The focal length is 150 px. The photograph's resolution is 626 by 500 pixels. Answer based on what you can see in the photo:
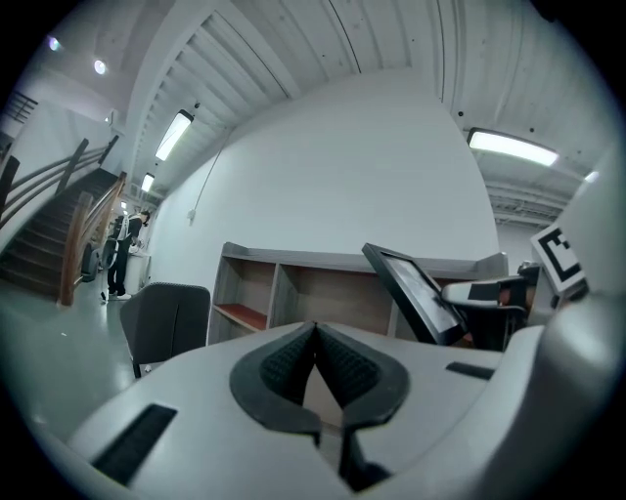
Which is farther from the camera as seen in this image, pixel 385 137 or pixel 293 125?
pixel 293 125

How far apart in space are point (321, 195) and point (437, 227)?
423mm

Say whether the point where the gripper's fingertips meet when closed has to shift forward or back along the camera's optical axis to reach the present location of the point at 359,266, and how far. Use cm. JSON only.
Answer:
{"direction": "forward", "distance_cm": 20.2}

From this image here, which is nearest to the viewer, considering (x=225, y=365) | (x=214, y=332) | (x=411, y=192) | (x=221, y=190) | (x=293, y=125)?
(x=225, y=365)

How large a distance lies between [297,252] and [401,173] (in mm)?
475

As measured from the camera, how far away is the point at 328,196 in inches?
21.75

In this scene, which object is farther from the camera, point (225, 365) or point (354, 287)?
point (354, 287)

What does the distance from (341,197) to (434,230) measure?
0.33 meters

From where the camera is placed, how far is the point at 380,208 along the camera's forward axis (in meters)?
0.45

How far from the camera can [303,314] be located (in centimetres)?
47.5

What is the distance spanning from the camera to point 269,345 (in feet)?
0.23

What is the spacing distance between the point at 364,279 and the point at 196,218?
56.83 inches

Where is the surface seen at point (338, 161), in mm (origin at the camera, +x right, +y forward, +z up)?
(120, 575, 382)

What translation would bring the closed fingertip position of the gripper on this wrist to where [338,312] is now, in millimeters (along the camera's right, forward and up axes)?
(77, 318, -137)

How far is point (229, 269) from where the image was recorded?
22.66 inches

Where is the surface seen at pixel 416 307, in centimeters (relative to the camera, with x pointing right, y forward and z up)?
(10.1, 11.9, -5.5)

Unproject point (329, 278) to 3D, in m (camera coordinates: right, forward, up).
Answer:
(0.058, 0.467, -0.093)

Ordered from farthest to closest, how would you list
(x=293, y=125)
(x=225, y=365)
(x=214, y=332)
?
(x=293, y=125) → (x=214, y=332) → (x=225, y=365)

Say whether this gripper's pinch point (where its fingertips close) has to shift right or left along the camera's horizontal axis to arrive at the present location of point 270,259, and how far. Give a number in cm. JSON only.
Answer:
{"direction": "left", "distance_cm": 12.7}

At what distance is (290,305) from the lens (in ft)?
1.50

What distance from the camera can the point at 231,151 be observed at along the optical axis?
3.852 ft

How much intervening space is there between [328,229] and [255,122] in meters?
1.50

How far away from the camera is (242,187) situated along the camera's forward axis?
862 mm

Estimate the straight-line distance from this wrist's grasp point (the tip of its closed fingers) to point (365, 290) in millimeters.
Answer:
342

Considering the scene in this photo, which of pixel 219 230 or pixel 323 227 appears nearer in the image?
pixel 323 227

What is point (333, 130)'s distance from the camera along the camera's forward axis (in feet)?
2.12

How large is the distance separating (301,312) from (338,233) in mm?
295
